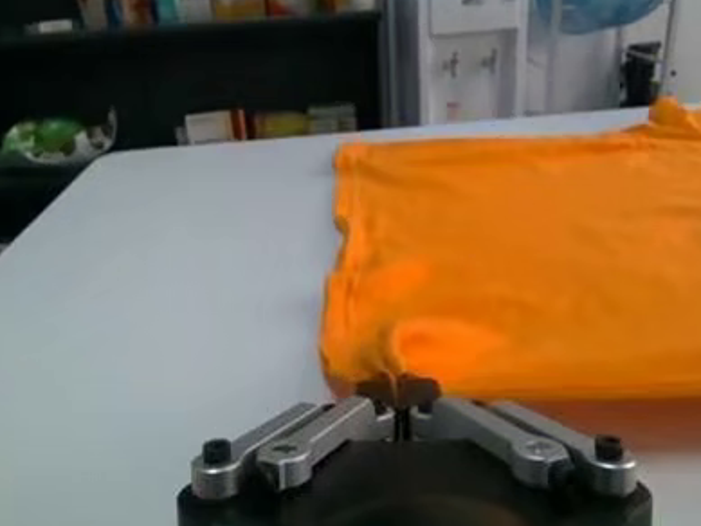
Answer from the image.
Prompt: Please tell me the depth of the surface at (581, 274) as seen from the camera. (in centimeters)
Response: around 34.7 cm

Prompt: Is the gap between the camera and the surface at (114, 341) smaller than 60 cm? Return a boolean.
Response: true

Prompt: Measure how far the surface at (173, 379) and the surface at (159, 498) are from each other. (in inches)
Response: around 3.0 in

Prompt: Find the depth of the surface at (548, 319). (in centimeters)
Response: around 30.9 cm

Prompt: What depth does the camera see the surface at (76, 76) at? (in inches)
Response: around 69.7 in

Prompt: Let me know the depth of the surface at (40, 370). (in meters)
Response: around 0.318 m

